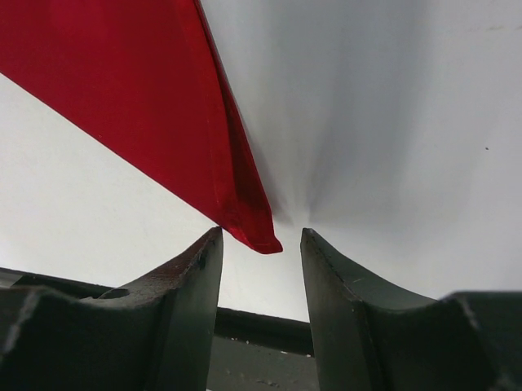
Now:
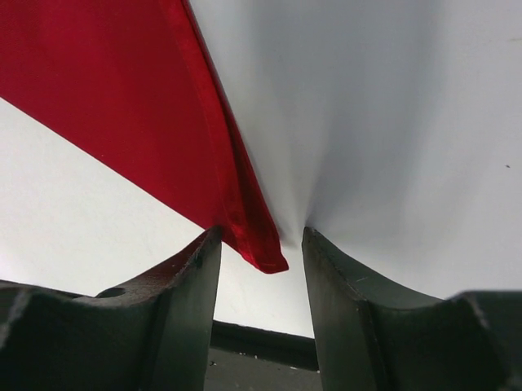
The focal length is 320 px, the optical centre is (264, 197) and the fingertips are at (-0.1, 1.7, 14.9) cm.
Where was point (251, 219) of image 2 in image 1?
[246, 202]
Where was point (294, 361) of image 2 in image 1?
[284, 346]
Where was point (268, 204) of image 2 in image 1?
[265, 184]
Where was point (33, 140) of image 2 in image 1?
[34, 122]
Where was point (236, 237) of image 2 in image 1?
[231, 221]
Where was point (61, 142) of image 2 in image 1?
[62, 124]
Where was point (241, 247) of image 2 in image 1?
[235, 231]
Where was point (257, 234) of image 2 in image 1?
[251, 216]
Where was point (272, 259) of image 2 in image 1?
[265, 240]
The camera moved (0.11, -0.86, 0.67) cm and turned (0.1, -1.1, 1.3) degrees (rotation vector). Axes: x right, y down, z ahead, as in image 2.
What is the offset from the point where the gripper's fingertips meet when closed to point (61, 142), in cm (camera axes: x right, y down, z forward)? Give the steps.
Same point in image 1: (62, 124)
Lens distortion: small, but the shift is too small to rely on once the turn is undone
Estimated depth ≈ 17.5 cm
Right of the camera ≈ -11.3 cm
Down from the camera ≈ -3.0 cm
Offset = (right, down, depth) - fingertips = (-11.3, -3.0, 17.5) - (-0.1, 1.7, 14.9) = (-11.2, -4.7, 2.6) cm
Between the fingers? no
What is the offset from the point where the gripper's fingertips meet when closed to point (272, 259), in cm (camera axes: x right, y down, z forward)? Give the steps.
Same point in image 1: (265, 240)
Lens distortion: small
Without the rotation = (265, 240) rotated by (-0.1, 1.1, -1.3) degrees = (272, 240)
Disparity in y = 240 - 259 = -19 px
Pixels from centre = 240 - 197 = 43 px
Depth = (focal length · move down - pixels from centre · move ahead) / disparity = (320 · (-0.86) - 43 · 0.67) / (-19) = (-275.2 - 28.81) / (-19) = -304.01 / (-19) = 16.0 cm
Right of the camera = (x - centre x) · depth / focal length = (272 - 264) · 16.0 / 320 = 0.4 cm
Down from the camera = (y - centre y) · depth / focal length = (259 - 197) · 16.0 / 320 = 3.1 cm
Offset = (right, down, depth) - fingertips = (0.4, 3.1, 16.0) - (-0.1, 1.7, 14.9) = (0.5, 1.4, 1.1) cm
Between the fingers? maybe
